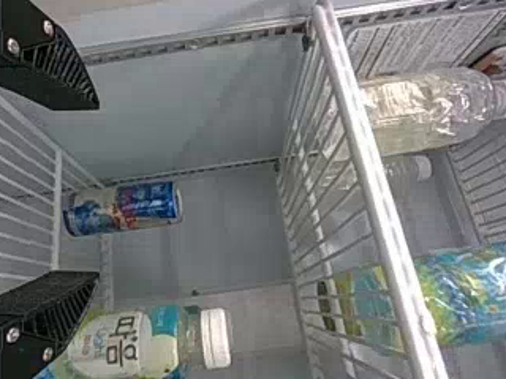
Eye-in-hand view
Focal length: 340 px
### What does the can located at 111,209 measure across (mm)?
52 mm

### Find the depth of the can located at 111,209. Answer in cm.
39.1 cm

